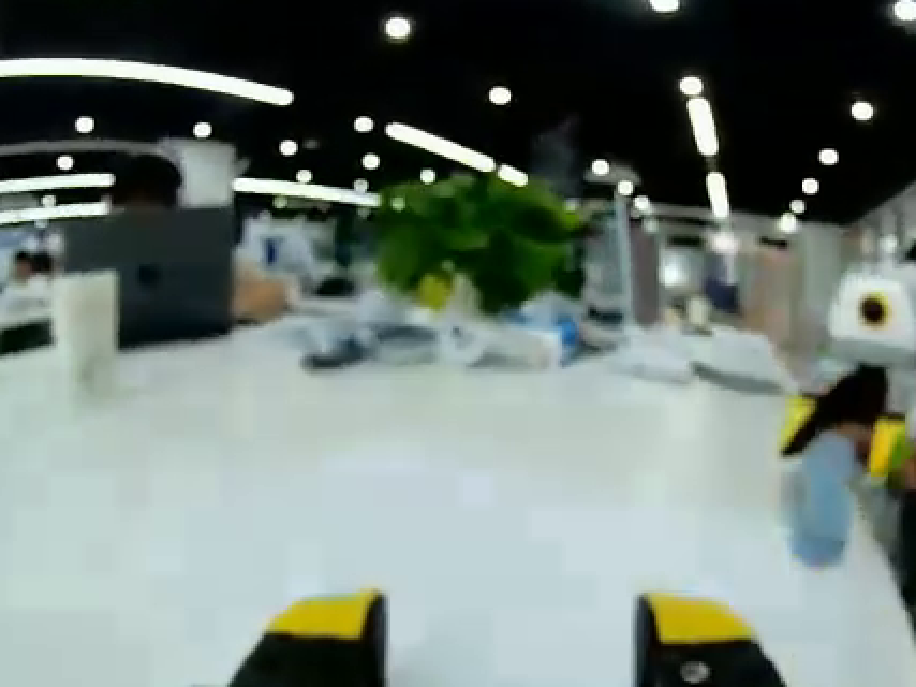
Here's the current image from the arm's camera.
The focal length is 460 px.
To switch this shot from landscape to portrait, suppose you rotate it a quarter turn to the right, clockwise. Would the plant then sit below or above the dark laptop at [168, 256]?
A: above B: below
B
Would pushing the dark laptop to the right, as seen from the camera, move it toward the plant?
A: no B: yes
B
